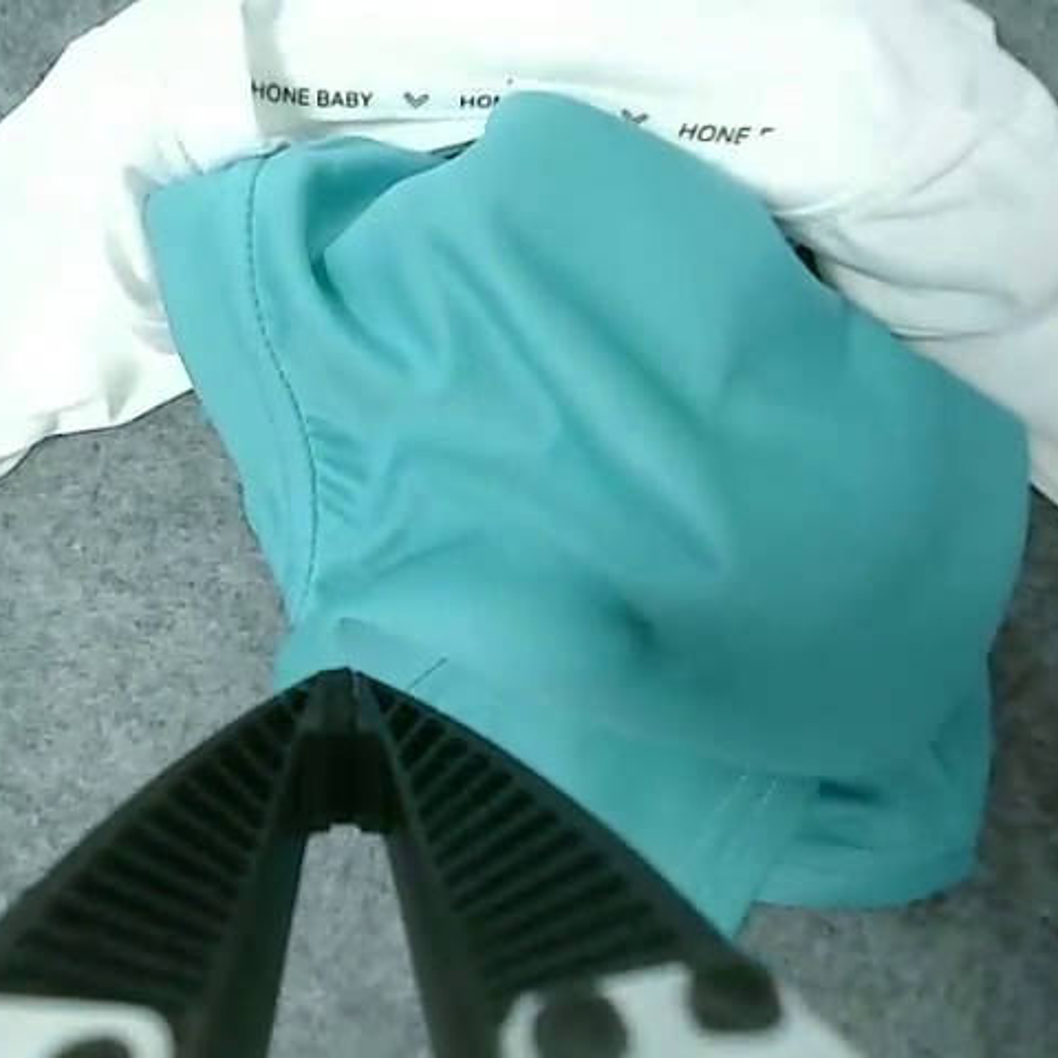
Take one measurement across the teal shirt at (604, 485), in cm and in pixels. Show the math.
Actual span ~ 20.5 cm
Opposite edges: (148, 236), (988, 694)
Apparent span = sqrt((988 - 148)**2 + (694 - 236)**2) = 957 px
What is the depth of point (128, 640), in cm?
25.4
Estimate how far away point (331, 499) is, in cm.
22.6
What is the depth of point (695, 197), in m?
0.180
